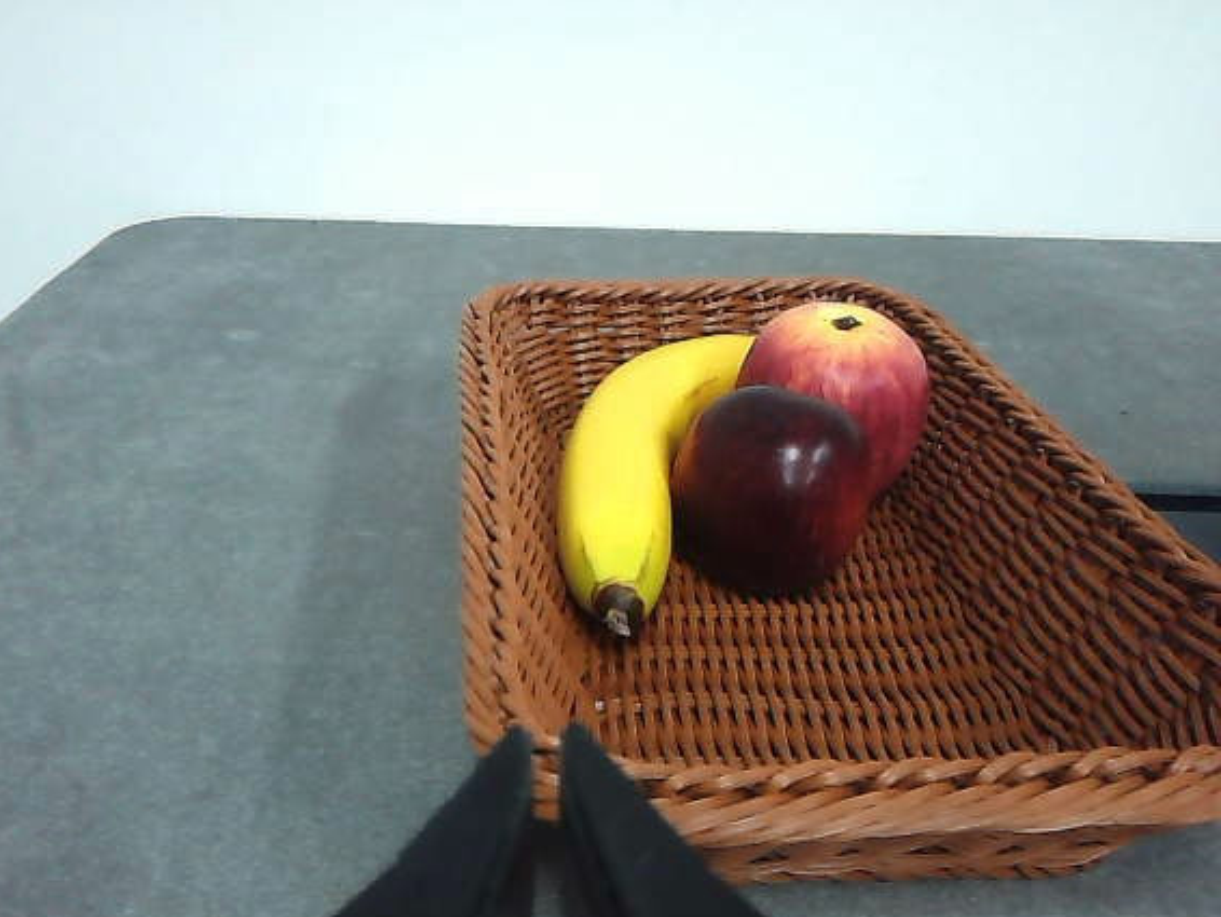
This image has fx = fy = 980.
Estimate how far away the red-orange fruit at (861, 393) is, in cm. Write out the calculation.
Physical size ≈ 6.7 cm
Endpoints: (777, 318), (917, 443)
Size in pixels = √((917 − 777)² + (443 − 318)²) = 188 px
Distance from the camera = focal length × physical size ÷ size in pixels = 980 × 6.7 ÷ 188 = 34.9 cm
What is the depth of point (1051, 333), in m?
0.563
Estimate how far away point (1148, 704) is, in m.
0.251
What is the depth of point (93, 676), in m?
0.300
